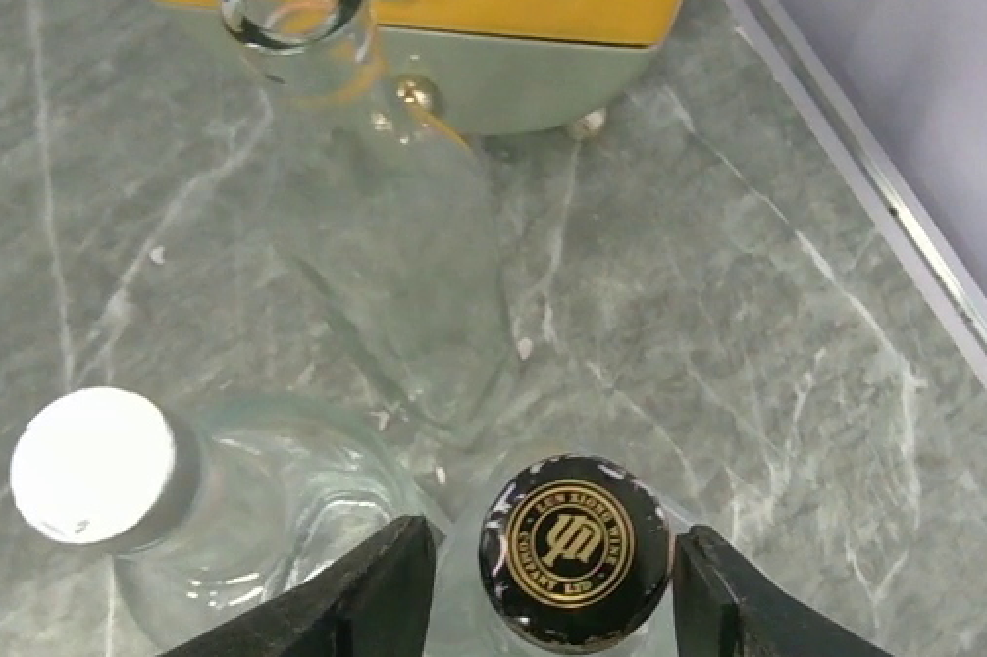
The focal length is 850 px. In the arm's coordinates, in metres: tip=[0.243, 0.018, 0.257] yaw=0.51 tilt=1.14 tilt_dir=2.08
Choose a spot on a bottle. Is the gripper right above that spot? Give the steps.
Bottle: at (389, 224)
Where the gripper would land: (553, 544)
Error right in the picture ≈ -0.047 m
Error up in the picture ≈ 0.094 m
Picture right, in the arm's axes = (cos(yaw), sin(yaw)) = (cos(0.51), sin(0.51)) = (0.873, 0.488)
Picture up, in the arm's axes = (-sin(yaw), cos(yaw)) = (-0.488, 0.873)
Move = error right × picture right + error up × picture up = -0.047 × (0.873, 0.488) + 0.094 × (-0.488, 0.873) = (-0.087, 0.059) m
Target = tip + move = (0.243, 0.018) + (-0.087, 0.059) = (0.156, 0.077) m
Length of the move = √((-0.087)² + 0.059²) = 0.105 m
Lined up (within 0.02 m)? 0.105 ≥ 0.02, so no
